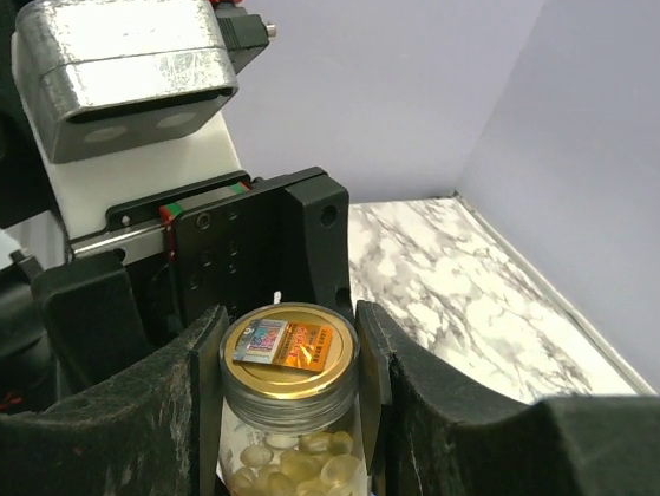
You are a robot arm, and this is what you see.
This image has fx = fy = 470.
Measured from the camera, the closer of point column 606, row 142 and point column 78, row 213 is point column 78, row 213.
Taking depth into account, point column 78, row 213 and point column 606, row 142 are 77.1 centimeters apart.
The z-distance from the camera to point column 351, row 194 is 87.9 centimeters.
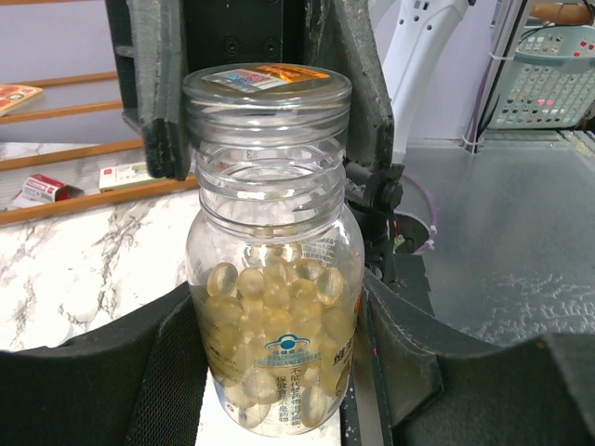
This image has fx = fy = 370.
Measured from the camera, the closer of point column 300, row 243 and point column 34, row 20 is point column 300, row 243.
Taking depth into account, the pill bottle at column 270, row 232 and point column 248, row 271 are 1.1 centimeters apart.
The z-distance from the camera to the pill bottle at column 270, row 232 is 8.8 centimeters.
